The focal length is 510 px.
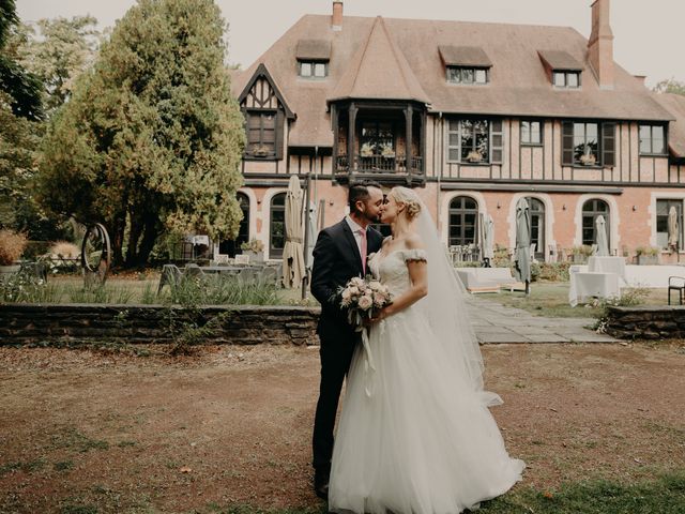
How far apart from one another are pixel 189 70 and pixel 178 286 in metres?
12.1

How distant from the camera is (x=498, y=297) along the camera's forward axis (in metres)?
13.8

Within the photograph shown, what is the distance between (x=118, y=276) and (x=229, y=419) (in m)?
12.8

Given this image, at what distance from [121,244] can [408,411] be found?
694 inches

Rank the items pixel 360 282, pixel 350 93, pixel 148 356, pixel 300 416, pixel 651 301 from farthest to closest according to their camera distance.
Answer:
pixel 350 93
pixel 651 301
pixel 148 356
pixel 300 416
pixel 360 282

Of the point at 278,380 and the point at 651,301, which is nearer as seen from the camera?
the point at 278,380

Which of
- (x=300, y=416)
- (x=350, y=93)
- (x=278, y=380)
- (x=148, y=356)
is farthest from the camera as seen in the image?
(x=350, y=93)

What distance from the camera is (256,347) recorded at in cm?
685

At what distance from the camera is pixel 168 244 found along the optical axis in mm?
21703

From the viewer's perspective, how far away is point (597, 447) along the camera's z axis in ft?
12.2

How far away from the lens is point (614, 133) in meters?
22.7

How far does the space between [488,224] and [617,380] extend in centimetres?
1260

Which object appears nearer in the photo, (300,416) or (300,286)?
(300,416)

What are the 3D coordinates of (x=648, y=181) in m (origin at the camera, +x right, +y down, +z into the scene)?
(13.71, -3.39, 23.03)

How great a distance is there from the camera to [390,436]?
2838 mm

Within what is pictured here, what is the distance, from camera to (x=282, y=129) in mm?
21469

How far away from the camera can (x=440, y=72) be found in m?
23.9

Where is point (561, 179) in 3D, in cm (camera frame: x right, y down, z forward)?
(968, -343, 2270)

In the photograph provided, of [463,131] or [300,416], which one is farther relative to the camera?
[463,131]

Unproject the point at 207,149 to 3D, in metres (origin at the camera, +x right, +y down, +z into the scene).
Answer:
(-4.58, -3.64, 17.38)

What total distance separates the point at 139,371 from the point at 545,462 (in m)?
4.36

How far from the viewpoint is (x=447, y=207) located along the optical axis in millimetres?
22344

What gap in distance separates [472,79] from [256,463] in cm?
2328
